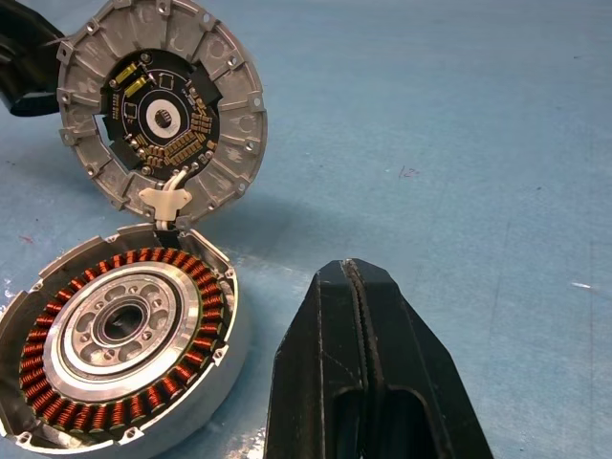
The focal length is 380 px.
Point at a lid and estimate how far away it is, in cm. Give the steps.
Pixel: (156, 69)
Edges: (90, 20), (238, 197)
Apparent span = √((238 − 90)² + (197 − 20)²) = 231 px
True span ≈ 9.2 cm
Distance = focal length × true span ÷ apparent span = 380 × 9.2 ÷ 231 = 15.1 cm
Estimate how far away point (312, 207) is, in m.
0.219
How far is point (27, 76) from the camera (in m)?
0.186
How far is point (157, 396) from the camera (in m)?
0.131
